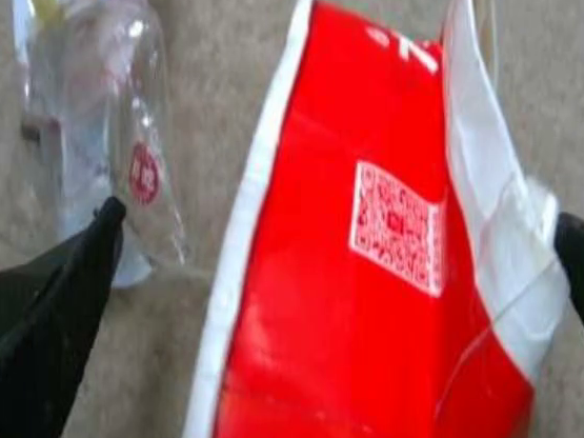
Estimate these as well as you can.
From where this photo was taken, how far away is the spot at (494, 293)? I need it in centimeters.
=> 10.1 cm
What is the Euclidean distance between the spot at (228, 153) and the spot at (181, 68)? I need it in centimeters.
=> 3.4 cm
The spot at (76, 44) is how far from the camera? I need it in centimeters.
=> 16.2 cm
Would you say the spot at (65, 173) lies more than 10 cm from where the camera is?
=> Yes
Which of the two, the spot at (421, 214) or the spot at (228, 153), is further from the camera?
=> The spot at (228, 153)
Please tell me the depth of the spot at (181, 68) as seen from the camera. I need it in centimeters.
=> 19.2 cm
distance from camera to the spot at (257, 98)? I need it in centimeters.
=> 19.4 cm
